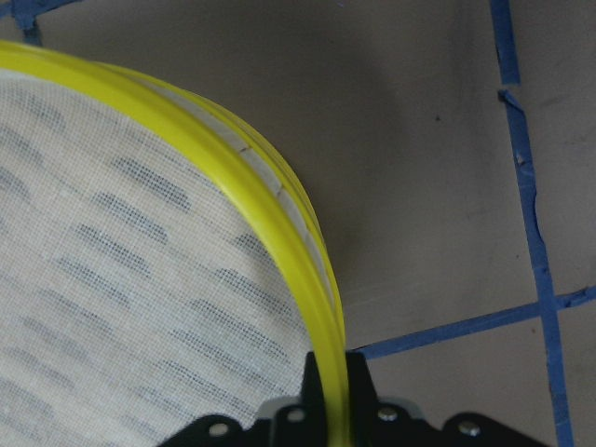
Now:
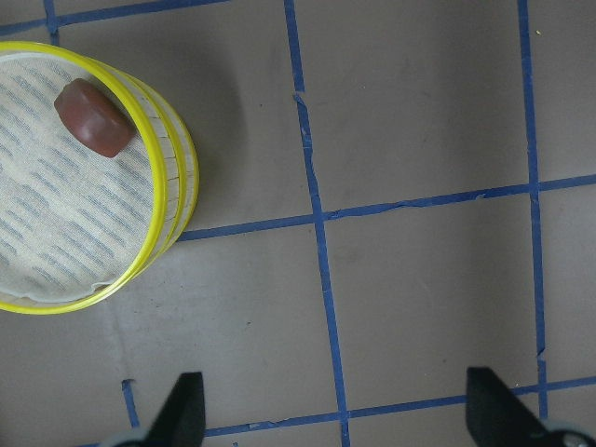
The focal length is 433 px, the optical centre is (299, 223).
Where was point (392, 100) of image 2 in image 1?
out of view
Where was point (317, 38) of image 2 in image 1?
out of view
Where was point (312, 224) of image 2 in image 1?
[537, 319]
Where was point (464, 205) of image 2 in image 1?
out of view
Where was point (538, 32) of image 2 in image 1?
out of view
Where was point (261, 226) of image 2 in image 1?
[447, 334]
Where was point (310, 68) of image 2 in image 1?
[529, 36]
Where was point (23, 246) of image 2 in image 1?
out of view
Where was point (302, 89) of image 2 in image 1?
[515, 80]
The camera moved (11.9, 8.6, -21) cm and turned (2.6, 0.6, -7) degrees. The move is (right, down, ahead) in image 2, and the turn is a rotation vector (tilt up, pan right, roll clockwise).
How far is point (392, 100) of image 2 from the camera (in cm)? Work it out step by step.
Match in image 1: out of view, so can't triangulate
Estimated depth ≈ 45.0 cm
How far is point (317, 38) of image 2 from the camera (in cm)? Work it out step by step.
Match in image 1: out of view, so can't triangulate
Estimated depth ≈ 44.0 cm
